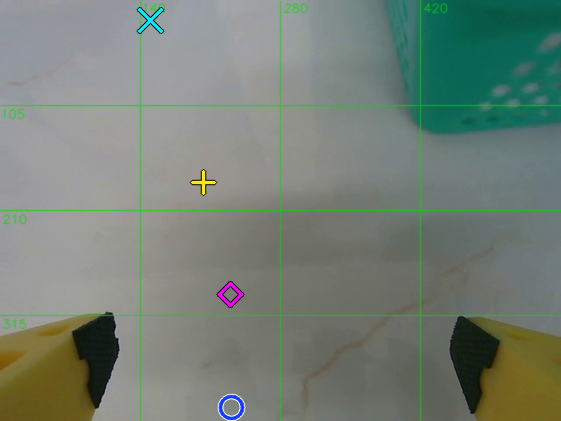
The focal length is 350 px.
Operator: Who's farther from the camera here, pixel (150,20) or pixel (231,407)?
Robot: pixel (150,20)
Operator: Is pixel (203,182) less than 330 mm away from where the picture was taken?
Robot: yep
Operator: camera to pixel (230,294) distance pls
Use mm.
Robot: 153
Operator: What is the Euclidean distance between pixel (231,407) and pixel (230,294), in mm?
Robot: 44
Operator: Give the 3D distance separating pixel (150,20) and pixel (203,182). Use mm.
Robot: 134
